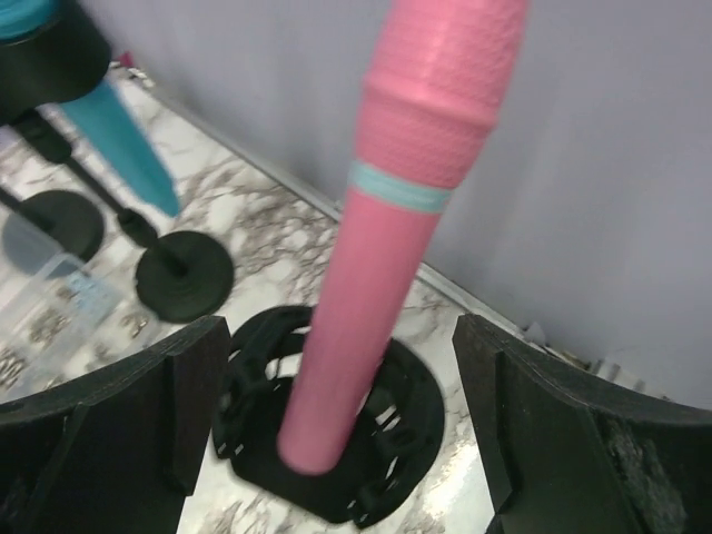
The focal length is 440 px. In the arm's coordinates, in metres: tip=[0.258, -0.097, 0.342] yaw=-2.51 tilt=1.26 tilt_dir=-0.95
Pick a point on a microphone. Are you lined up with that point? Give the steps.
Microphone: pixel (438, 75)
Where the gripper would land if it went straight down: (342, 340)
Error right in the picture: about 0.028 m
Error up in the picture: about 0.055 m
Picture right, in the arm's axes = (cos(yaw), sin(yaw)) = (cos(-2.51), sin(-2.51)) = (-0.807, -0.590)
Picture up, in the arm's axes = (-sin(yaw), cos(yaw)) = (0.590, -0.807)
Move = error right * picture right + error up * picture up = 0.028 * (-0.807, -0.590) + 0.055 * (0.590, -0.807) = (0.010, -0.061) m
Goal = tip + move = (0.258, -0.097) + (0.010, -0.061) = (0.268, -0.158) m
Distance to move = sqrt(0.010^2 + (-0.061)^2) = 0.062 m
Lined up (within 0.02 m)? 0.062 >= 0.02, so no
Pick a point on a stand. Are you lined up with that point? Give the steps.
Stand: pixel (394, 445)
Where the gripper would land if it went straight down: (342, 340)
Error right in the picture: about 0.020 m
Error up in the picture: about -0.038 m
Picture right, in the arm's axes = (cos(yaw), sin(yaw)) = (cos(-2.51), sin(-2.51)) = (-0.807, -0.590)
Picture up, in the arm's axes = (-sin(yaw), cos(yaw)) = (0.590, -0.807)
Move = error right * picture right + error up * picture up = 0.020 * (-0.807, -0.590) + (-0.038) * (0.590, -0.807) = (-0.039, 0.019) m
Goal = tip + move = (0.258, -0.097) + (-0.039, 0.019) = (0.219, -0.078) m
Distance to move = sqrt((-0.039)^2 + 0.019^2) = 0.043 m
Lined up (within 0.02 m)? 0.043 >= 0.02, so no
